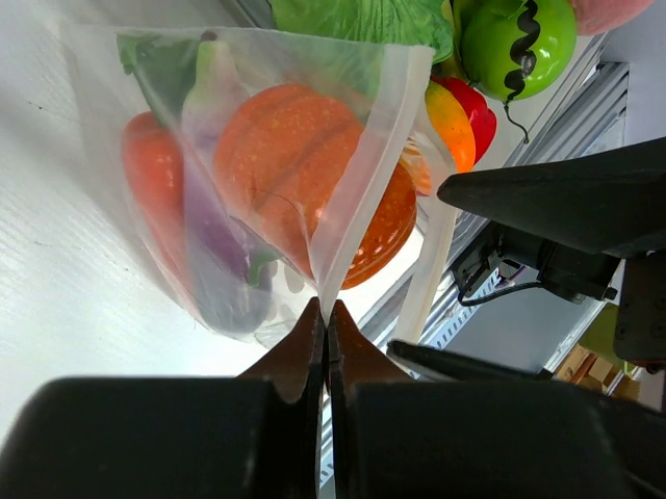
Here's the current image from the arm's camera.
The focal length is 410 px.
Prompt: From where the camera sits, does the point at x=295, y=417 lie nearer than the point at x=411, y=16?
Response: yes

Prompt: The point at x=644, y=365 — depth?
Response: 5.4 inches

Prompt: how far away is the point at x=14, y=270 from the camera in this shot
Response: 9.1 inches

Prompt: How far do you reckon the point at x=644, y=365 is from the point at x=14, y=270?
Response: 12.1 inches

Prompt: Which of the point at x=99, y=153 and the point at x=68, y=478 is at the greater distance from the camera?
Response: the point at x=99, y=153

